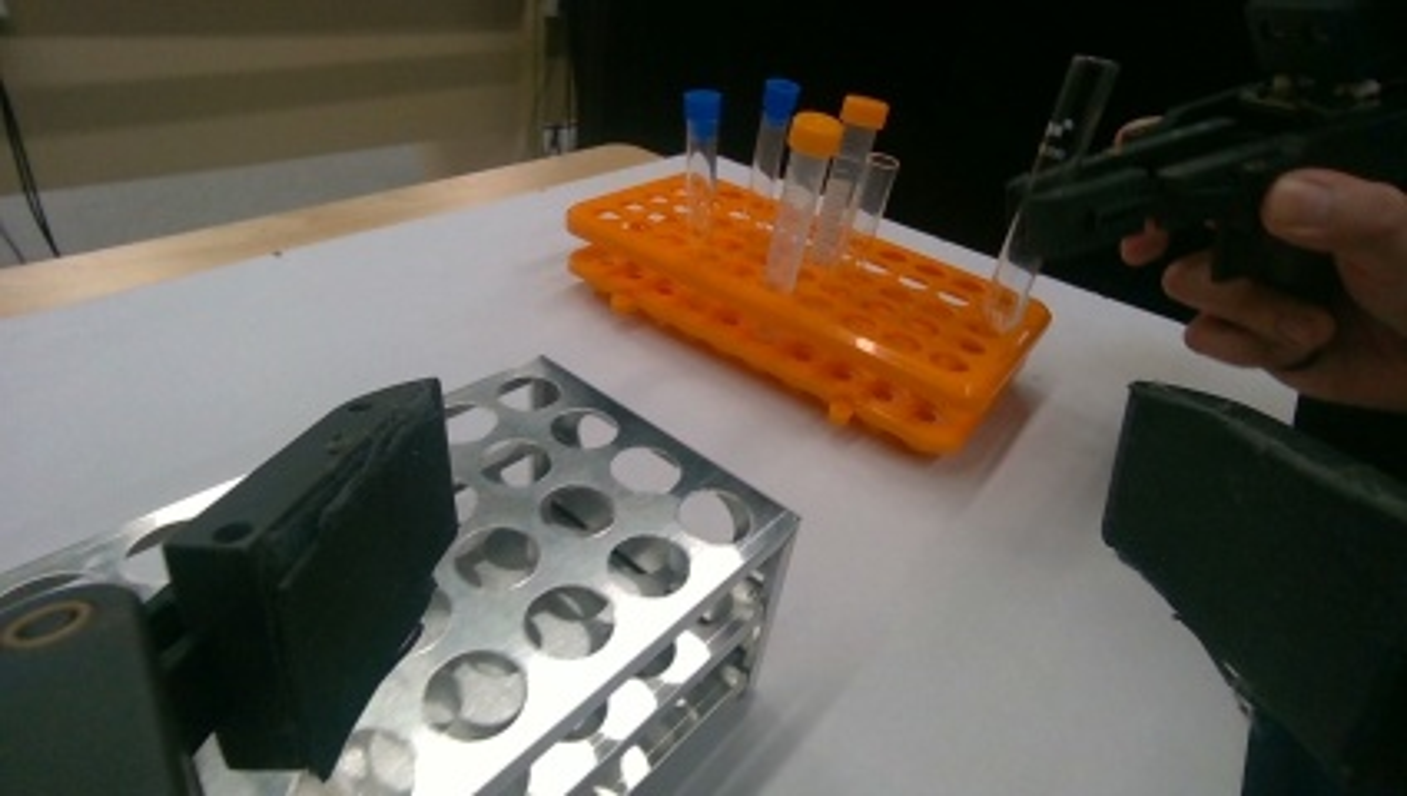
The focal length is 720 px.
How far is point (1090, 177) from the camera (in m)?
0.261
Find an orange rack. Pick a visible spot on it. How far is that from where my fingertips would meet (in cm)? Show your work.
Where the fingertips would meet: at (767, 410), depth ≈ 11.2 cm
Orange rack: at (877, 339), depth ≈ 32.3 cm
Forward = object depth − fingertip depth = 32.3 − 11.2 = 21.1 cm
Right of the fingertips ≈ 6.8 cm
Down from the fingertips ≈ -2.8 cm
Total distance = √(forward² + right² + down²) = √(21.1² + 6.8² + (-2.8)²) = 22.3 cm
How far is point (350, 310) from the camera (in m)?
0.378
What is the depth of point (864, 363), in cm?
31.9
